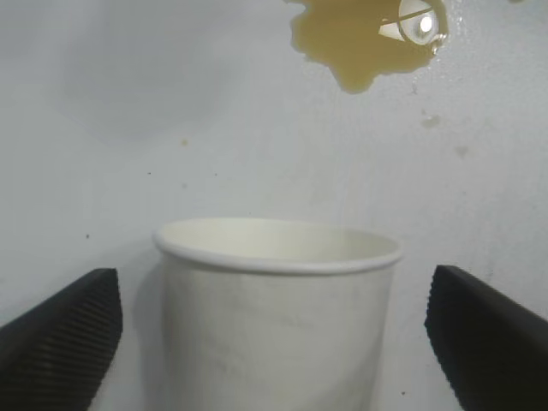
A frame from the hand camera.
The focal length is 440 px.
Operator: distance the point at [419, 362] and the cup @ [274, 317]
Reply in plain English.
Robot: A string stretched from the point at [419, 362] to the cup @ [274, 317] would measure 93mm.
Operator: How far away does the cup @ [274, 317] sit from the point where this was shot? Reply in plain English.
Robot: The cup @ [274, 317] lies at roughly 91mm from the camera.
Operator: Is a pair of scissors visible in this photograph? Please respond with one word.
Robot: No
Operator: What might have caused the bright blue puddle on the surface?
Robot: The puddle is yellowish-brown, not blue.
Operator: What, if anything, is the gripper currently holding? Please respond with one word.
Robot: Nothing
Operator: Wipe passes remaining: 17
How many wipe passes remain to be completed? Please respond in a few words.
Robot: 17 wipe passes
